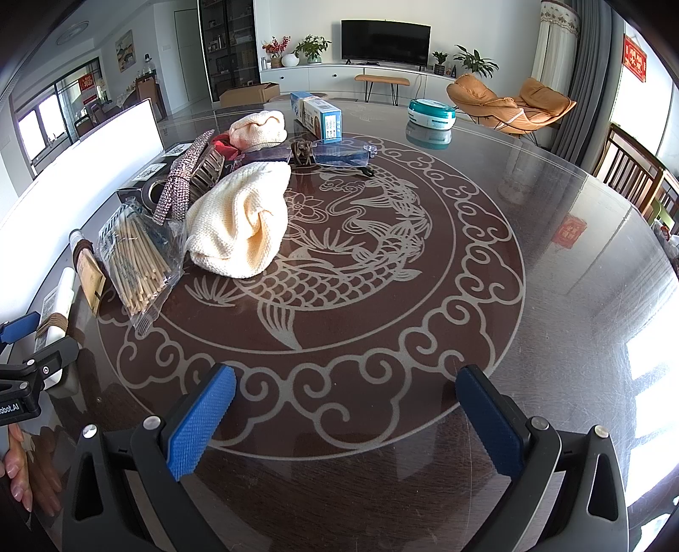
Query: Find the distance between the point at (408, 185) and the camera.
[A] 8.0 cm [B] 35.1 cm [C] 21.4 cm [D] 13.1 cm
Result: C
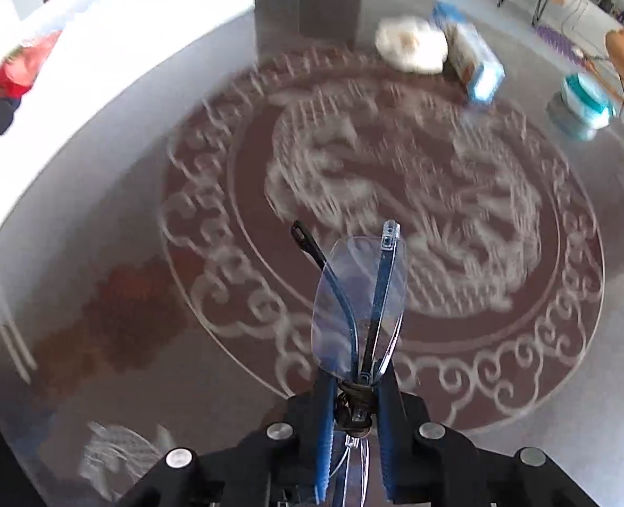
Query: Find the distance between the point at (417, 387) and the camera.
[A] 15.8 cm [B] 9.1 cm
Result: A
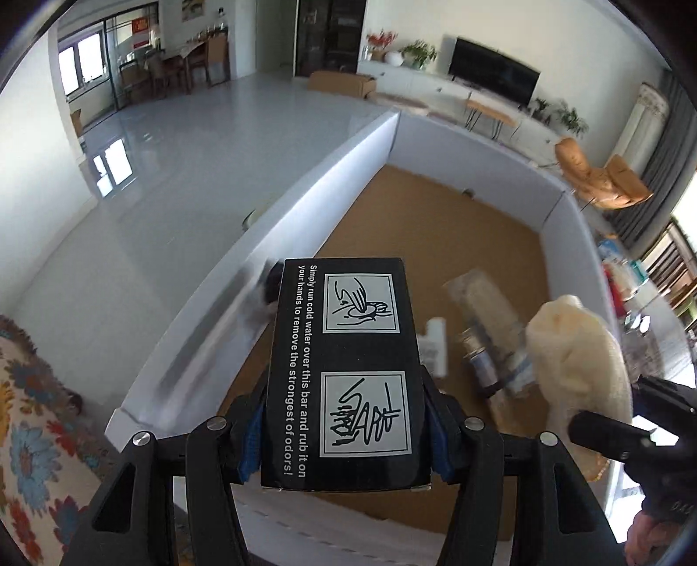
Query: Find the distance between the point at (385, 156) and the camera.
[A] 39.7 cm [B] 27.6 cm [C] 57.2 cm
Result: A
